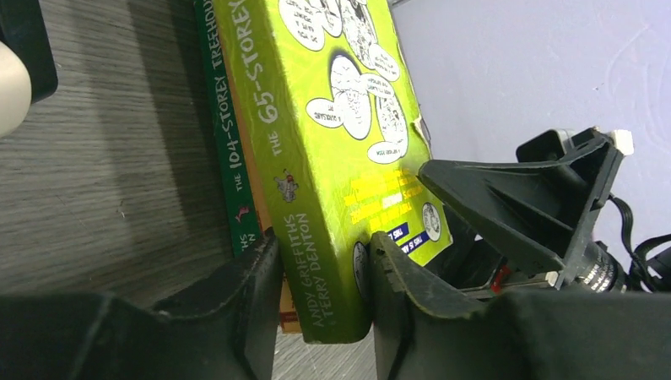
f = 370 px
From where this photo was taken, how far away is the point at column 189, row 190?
15.9 cm
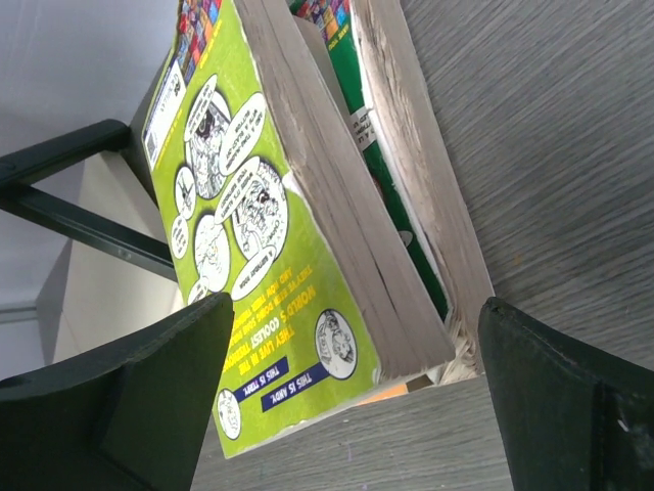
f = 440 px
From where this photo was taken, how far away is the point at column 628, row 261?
14.2 cm
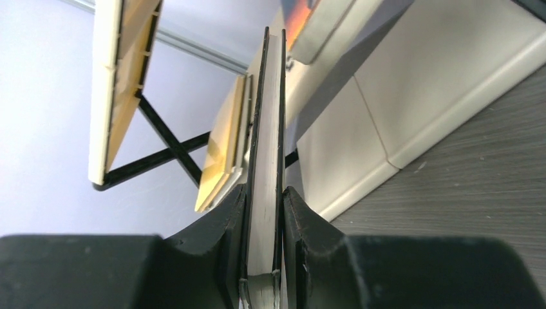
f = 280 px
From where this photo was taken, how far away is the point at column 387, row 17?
57.3 cm
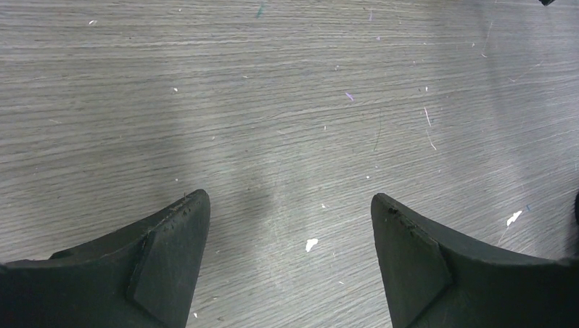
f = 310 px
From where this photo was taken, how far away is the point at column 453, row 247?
8.0 cm
